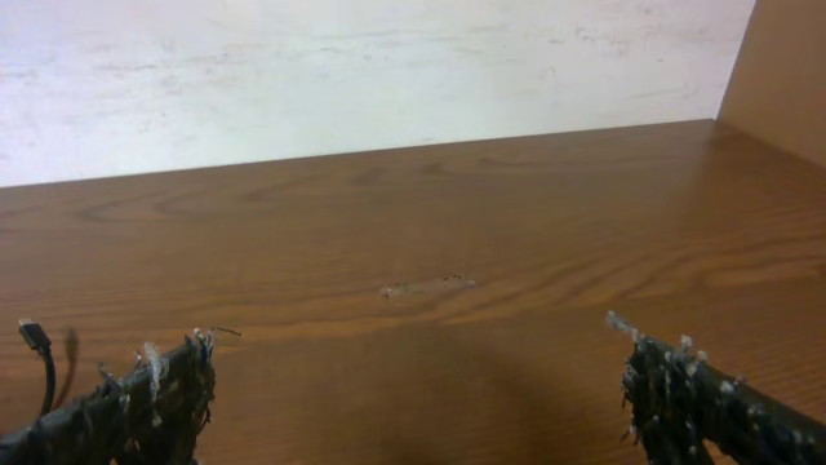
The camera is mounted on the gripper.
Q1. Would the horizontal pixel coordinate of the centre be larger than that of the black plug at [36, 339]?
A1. Yes

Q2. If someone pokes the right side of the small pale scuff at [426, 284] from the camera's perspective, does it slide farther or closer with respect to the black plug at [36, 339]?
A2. Closer

